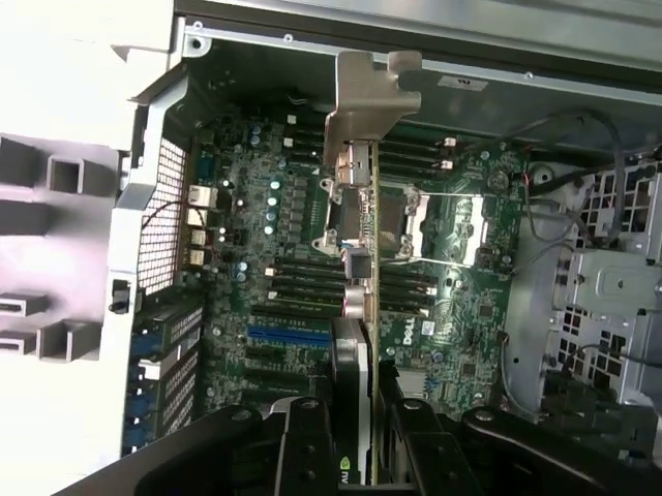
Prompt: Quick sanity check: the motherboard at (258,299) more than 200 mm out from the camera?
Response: yes

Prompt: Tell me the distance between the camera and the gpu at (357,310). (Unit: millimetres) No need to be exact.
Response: roughly 153 mm

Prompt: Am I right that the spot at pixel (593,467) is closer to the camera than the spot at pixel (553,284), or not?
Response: yes

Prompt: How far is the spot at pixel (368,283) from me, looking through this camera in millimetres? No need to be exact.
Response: roughly 147 mm

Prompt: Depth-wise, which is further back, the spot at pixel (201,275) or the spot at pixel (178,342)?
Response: the spot at pixel (201,275)

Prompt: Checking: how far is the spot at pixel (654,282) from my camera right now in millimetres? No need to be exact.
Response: roughly 317 mm

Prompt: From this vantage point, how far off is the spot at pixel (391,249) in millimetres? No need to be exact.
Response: roughly 381 mm

